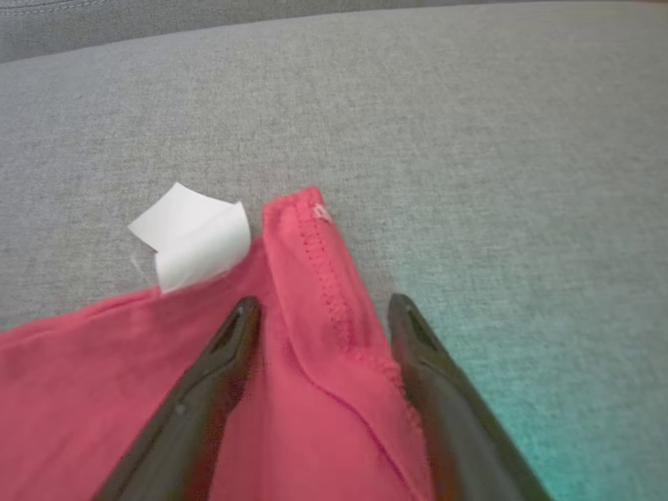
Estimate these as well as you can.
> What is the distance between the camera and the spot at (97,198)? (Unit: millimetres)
126 millimetres
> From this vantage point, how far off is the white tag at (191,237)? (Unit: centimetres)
9.4 centimetres
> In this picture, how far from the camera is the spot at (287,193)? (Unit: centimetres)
12.6 centimetres
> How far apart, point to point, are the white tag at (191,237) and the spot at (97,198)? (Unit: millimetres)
62 millimetres
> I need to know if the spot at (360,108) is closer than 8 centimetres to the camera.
no
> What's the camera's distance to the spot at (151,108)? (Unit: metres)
0.151 metres
